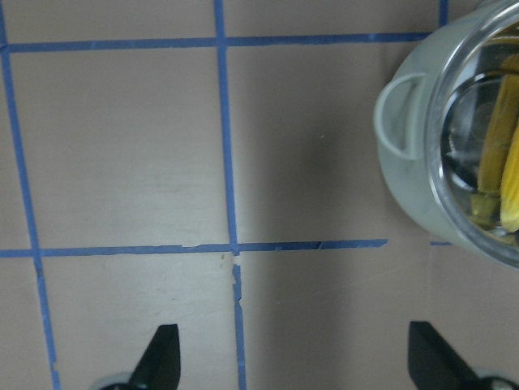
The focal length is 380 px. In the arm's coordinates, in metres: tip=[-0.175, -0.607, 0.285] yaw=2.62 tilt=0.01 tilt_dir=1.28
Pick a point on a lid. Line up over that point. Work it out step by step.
Lid: at (473, 114)
Spot straight below the gripper: (273, 215)
Error right in the picture ≈ 0.207 m
Error up in the picture ≈ 0.108 m
Picture right, in the arm's axes = (cos(yaw), sin(yaw)) = (cos(2.62), sin(2.62)) = (-0.867, 0.498)
Picture up, in the arm's axes = (-sin(yaw), cos(yaw)) = (-0.498, -0.867)
Move = error right × picture right + error up × picture up = 0.207 × (-0.867, 0.498) + 0.108 × (-0.498, -0.867) = (-0.233, 0.009) m
New position = tip + move = (-0.175, -0.607) + (-0.233, 0.009) = (-0.408, -0.598) m
Length of the move = √((-0.233)² + 0.009²) = 0.233 m
Lined up before the move (within 0.02 m)? 0.233 ≥ 0.02, so no
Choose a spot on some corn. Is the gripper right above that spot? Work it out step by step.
Corn: at (503, 119)
Spot straight below the gripper: (273, 215)
Error right in the picture ≈ 0.238 m
Error up in the picture ≈ 0.102 m
Picture right, in the arm's axes = (cos(yaw), sin(yaw)) = (cos(2.62), sin(2.62)) = (-0.867, 0.498)
Picture up, in the arm's axes = (-sin(yaw), cos(yaw)) = (-0.498, -0.867)
Move = error right × picture right + error up × picture up = 0.238 × (-0.867, 0.498) + 0.102 × (-0.498, -0.867) = (-0.257, 0.030) m
New position = tip + move = (-0.175, -0.607) + (-0.257, 0.030) = (-0.432, -0.577) m
Length of the move = √((-0.257)² + 0.030²) = 0.259 m
Lined up (within 0.02 m)? 0.259 ≥ 0.02, so no
